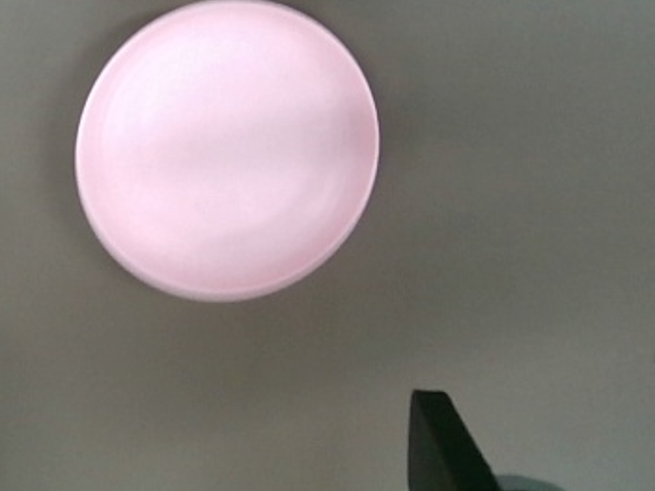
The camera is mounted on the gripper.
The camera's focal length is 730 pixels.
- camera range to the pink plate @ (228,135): 0.488 metres.
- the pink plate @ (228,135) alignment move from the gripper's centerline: 0.001 metres to the right, 0.051 metres up.
